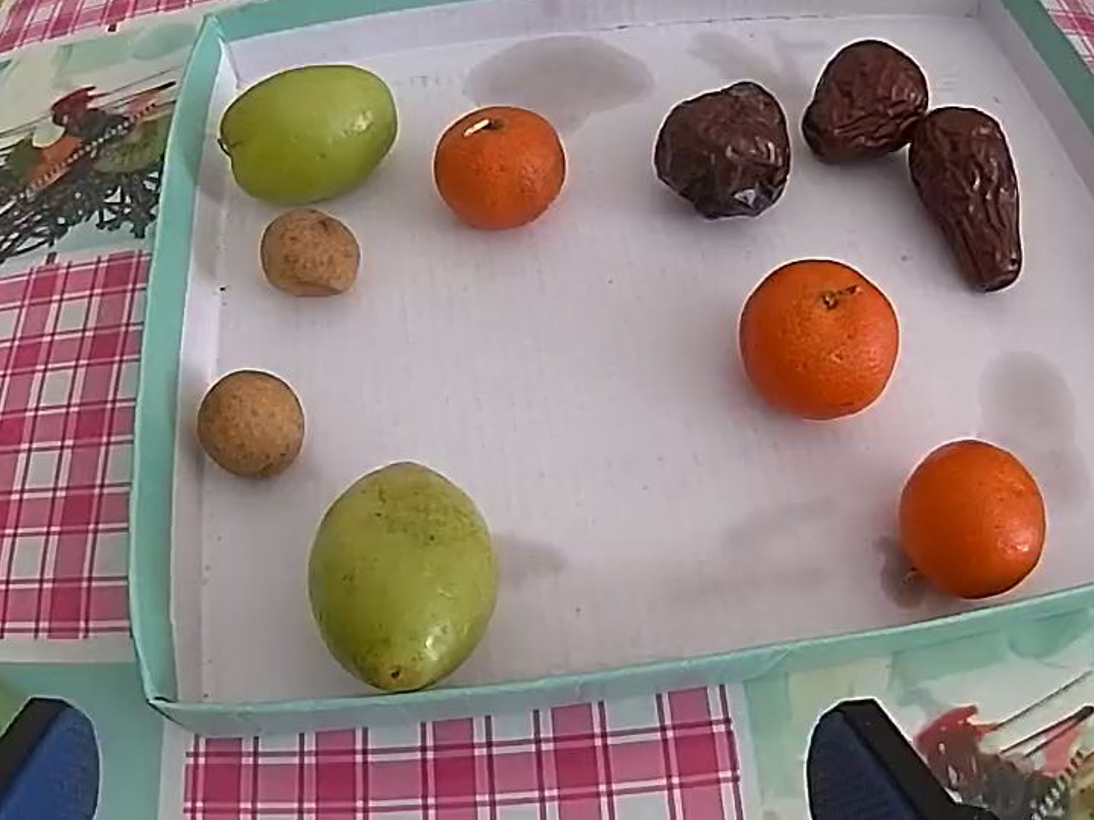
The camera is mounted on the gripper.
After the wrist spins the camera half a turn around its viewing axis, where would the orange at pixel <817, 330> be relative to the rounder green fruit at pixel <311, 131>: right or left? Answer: left
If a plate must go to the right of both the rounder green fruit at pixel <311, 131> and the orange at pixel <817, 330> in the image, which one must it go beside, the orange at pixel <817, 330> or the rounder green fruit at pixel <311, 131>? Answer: the orange
